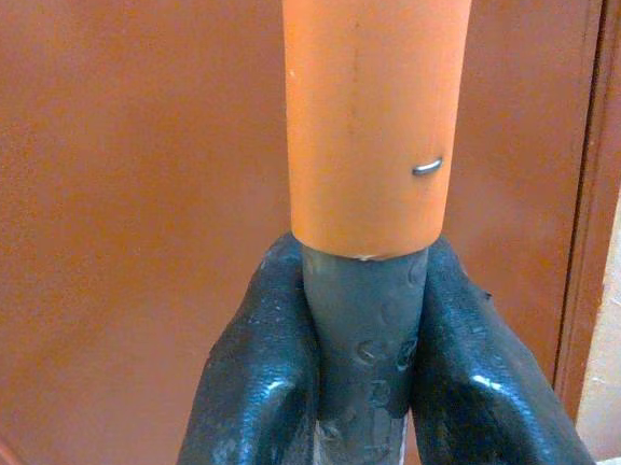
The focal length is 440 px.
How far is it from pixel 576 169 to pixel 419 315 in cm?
48.1

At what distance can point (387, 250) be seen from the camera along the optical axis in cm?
5.9

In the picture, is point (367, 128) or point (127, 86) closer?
point (367, 128)

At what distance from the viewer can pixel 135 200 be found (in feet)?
1.501

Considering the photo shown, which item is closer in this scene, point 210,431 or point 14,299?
point 210,431

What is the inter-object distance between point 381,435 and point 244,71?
1.226 ft

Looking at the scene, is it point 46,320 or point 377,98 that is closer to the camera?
point 377,98

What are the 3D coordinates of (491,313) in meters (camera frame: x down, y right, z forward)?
(0.013, 0.028, 0.067)

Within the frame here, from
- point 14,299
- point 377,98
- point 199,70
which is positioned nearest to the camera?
point 377,98

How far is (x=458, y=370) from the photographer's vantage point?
6.0 cm

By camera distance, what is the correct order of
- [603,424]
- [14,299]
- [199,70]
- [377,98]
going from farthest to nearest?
1. [603,424]
2. [14,299]
3. [199,70]
4. [377,98]

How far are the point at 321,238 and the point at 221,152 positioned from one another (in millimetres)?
394

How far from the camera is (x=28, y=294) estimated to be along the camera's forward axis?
50.5cm

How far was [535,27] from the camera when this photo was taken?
39.3cm

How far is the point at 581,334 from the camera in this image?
576mm

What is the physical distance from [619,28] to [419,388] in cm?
46.8

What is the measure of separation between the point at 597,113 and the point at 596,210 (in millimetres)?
113

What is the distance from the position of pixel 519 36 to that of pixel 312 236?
0.423 meters

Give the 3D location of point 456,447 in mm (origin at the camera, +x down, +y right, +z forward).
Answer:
(30, 21, 61)

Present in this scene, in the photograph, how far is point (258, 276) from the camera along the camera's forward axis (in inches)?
3.00

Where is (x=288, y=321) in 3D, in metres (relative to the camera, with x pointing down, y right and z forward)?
(0.013, -0.003, 0.066)

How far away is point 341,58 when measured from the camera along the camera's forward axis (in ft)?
0.176

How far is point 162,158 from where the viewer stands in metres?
0.437
